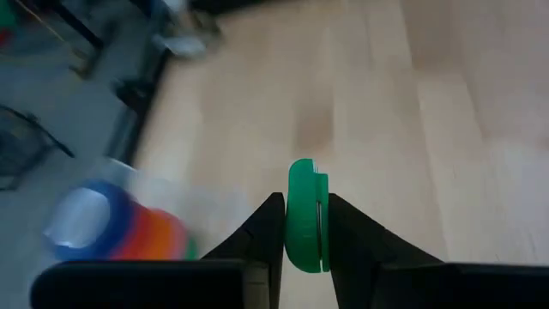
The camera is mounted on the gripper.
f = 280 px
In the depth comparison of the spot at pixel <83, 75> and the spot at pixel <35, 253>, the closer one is the spot at pixel <35, 253>.
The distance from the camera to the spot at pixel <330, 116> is 33 cm.
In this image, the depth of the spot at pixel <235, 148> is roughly 35 cm.
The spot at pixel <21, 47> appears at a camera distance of 319 cm.
